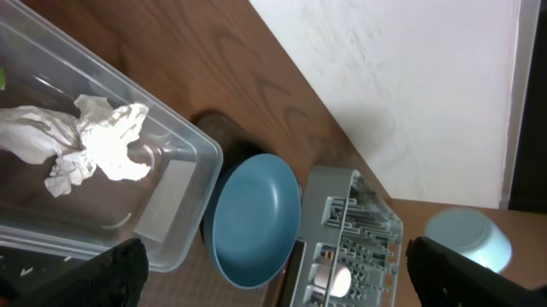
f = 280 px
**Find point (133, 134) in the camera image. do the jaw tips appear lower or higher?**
The jaw tips are lower in the camera image.

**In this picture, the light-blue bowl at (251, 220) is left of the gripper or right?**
Easy: left.

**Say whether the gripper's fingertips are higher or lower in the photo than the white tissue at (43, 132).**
In the photo, the gripper's fingertips appear lower than the white tissue at (43, 132).

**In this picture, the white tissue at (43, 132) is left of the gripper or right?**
Easy: left.

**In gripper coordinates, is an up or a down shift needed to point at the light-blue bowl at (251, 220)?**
Shift down.

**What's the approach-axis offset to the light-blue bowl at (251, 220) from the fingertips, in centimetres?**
About 30.4 cm, forward only.

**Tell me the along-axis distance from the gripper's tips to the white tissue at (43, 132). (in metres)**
0.135 m.

